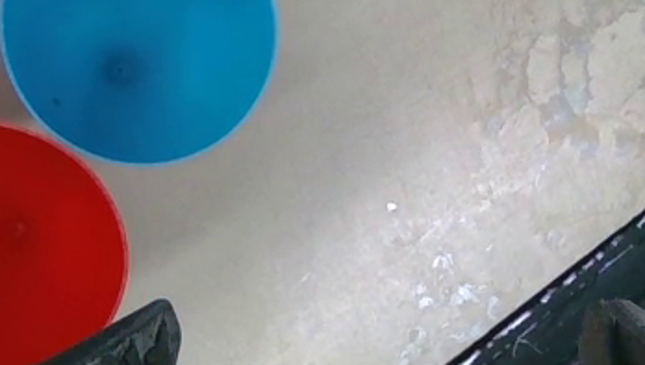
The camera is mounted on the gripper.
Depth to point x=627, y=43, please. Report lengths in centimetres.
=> 49.5 centimetres
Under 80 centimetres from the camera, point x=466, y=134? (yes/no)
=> Yes
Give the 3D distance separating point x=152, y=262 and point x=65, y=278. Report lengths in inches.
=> 5.4 inches
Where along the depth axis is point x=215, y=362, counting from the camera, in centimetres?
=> 42.7 centimetres
